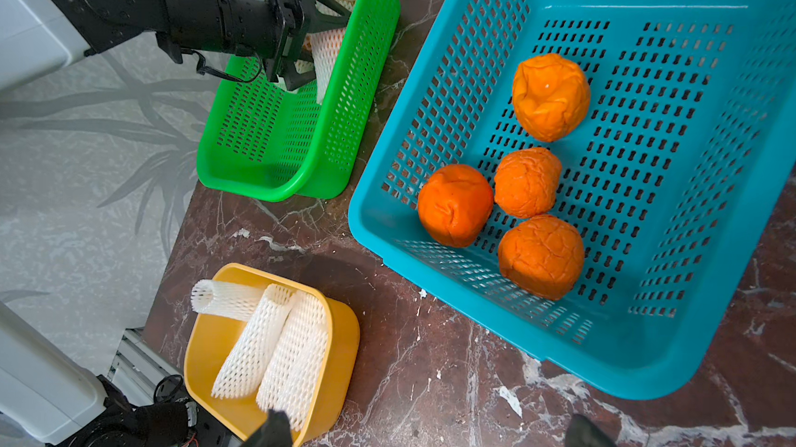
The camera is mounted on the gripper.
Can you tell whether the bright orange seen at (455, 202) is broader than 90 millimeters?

no

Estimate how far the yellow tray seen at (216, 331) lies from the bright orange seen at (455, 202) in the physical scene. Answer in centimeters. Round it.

Roughly 39 centimeters in a straight line.

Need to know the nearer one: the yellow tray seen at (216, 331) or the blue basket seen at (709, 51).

It looks like the blue basket is nearer.

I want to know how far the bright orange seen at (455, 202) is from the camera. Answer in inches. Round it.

Looks like 11 inches.

